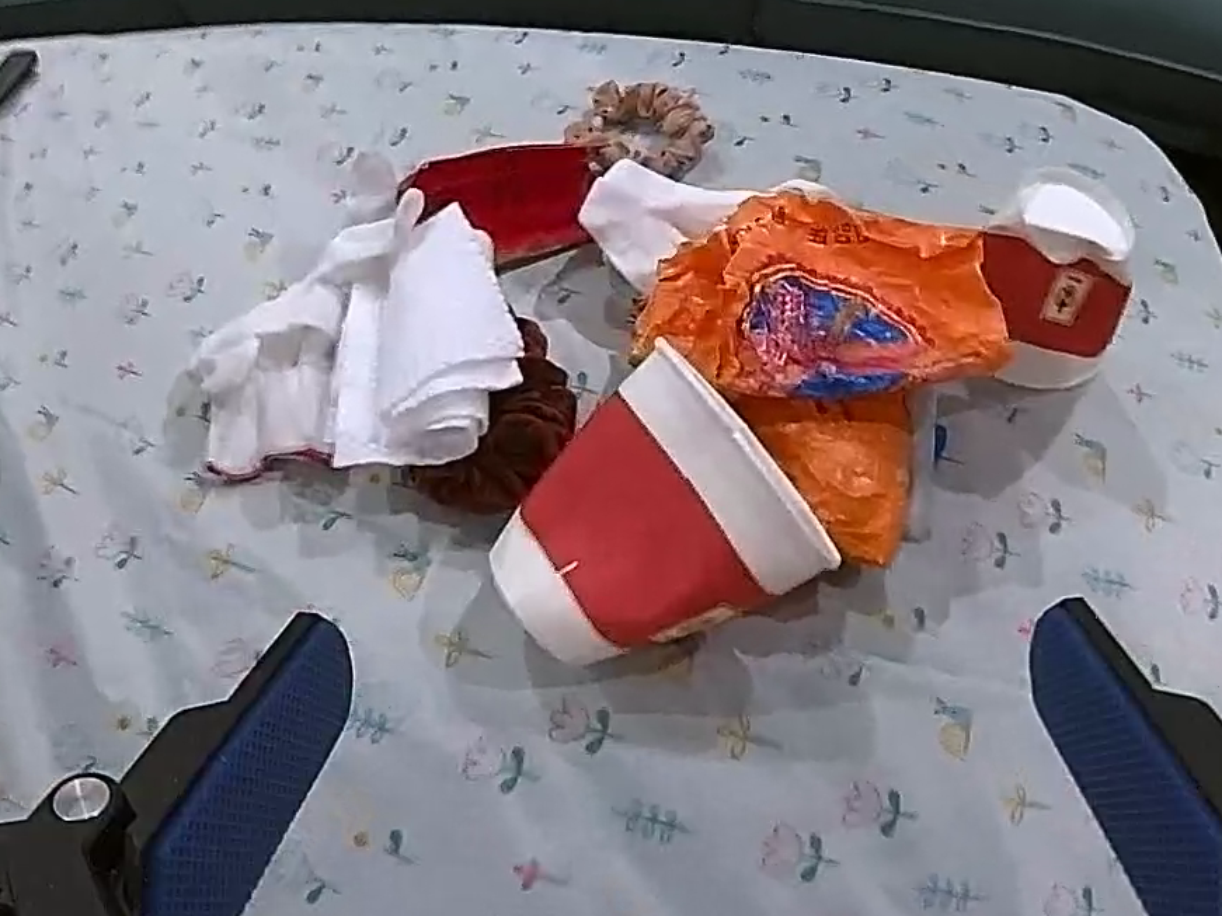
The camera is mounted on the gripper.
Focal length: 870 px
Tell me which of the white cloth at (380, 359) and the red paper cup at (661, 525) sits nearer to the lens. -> Closer: the red paper cup
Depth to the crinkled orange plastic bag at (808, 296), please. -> Roughly 29.5 cm.
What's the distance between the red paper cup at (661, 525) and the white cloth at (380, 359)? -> I'd say 12.4 cm.
